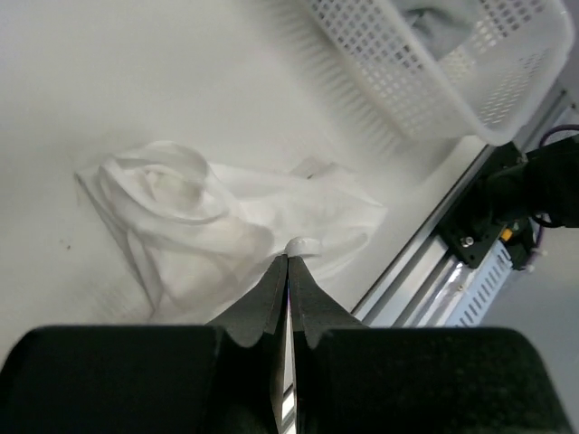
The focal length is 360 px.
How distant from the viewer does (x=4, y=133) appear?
0.25 metres

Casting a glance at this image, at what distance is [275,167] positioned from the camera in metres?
0.34

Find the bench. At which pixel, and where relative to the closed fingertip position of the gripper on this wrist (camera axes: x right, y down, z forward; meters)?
(136, 73), offset (-0.130, -0.143, 0.149)

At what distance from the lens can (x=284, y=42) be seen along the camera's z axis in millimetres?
368

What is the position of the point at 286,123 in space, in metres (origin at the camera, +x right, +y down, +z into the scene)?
(-0.005, -0.098, 0.351)

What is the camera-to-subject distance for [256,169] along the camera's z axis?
1.060 feet

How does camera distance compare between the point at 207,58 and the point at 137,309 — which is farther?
the point at 207,58

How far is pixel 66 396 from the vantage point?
3.0cm

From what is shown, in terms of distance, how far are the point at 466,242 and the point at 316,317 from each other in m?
0.38

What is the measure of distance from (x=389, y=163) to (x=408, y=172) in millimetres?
28

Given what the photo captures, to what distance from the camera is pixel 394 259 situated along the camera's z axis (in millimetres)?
376

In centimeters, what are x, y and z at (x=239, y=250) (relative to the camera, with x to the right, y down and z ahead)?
(-4.5, 2.4, 30.8)

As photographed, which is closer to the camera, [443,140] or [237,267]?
[237,267]

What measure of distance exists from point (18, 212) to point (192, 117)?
15.0 cm

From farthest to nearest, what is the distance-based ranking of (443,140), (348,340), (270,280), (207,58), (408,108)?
(443,140), (408,108), (207,58), (270,280), (348,340)

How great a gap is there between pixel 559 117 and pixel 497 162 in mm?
213

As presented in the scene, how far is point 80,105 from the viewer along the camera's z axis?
0.904 ft

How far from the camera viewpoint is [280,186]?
1.035 ft
